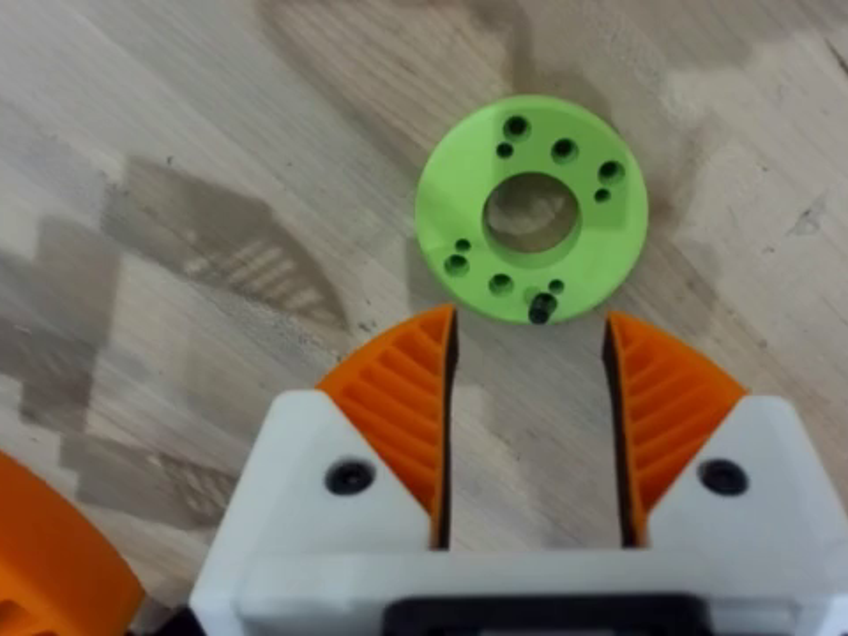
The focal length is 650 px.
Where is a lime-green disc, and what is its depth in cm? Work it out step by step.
Location: (534, 133)
Edges: (451, 292), (612, 131)
Size in pixels = √((612 − 451)² + (292 − 131)²) = 228 px
Real size ≈ 8.6 cm
Distance = focal length × real size ÷ size in pixels = 650 × 8.6 ÷ 228 = 24.5 cm
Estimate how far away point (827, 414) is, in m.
0.304
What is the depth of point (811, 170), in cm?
25.6
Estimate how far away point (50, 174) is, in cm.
25.4
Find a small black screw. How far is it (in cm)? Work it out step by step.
Location: (348, 477)
Edges: (325, 477), (373, 477)
Size in pixels = 373 − 325 = 48 px
Real size ≈ 1.1 cm
Distance = focal length × real size ÷ size in pixels = 650 × 1.1 ÷ 48 = 14.9 cm
